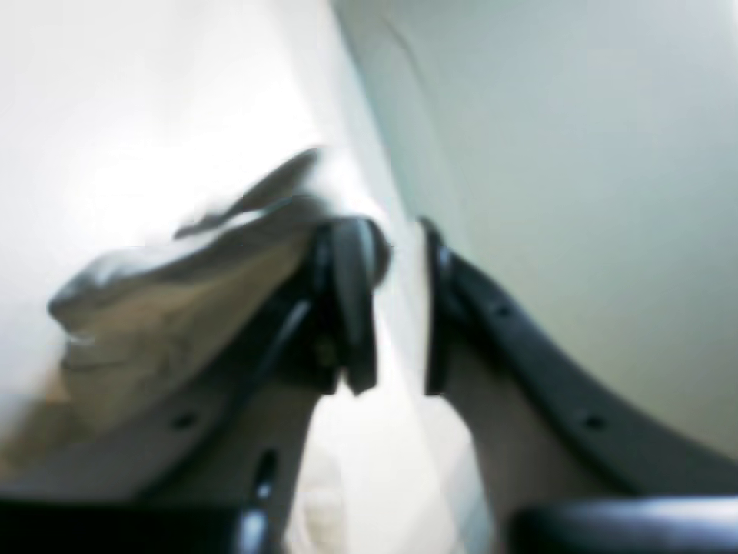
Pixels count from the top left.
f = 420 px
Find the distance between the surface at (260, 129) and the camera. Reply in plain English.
20.0 inches.
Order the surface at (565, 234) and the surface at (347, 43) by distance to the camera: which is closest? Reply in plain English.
That's the surface at (565, 234).
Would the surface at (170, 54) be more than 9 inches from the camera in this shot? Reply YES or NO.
YES
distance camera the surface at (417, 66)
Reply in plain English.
Somewhere near 23.2 inches.
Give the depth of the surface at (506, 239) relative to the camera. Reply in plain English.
22.9 inches or so.
